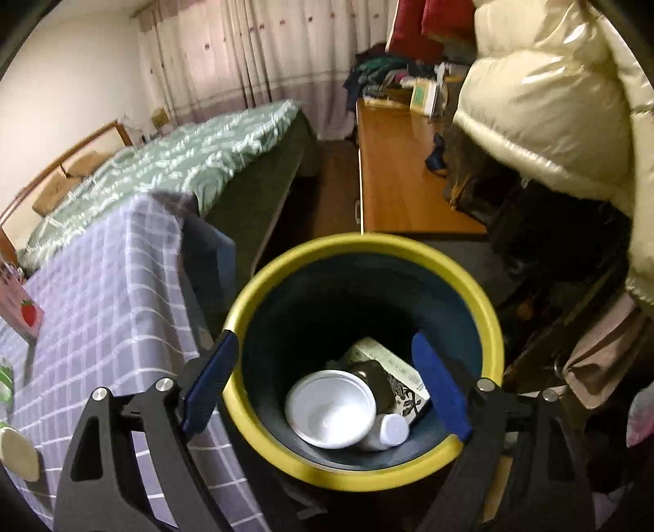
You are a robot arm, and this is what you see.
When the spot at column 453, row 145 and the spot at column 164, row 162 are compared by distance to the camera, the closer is the spot at column 453, row 145.
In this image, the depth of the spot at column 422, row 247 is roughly 239 mm.
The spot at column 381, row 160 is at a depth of 690 mm.
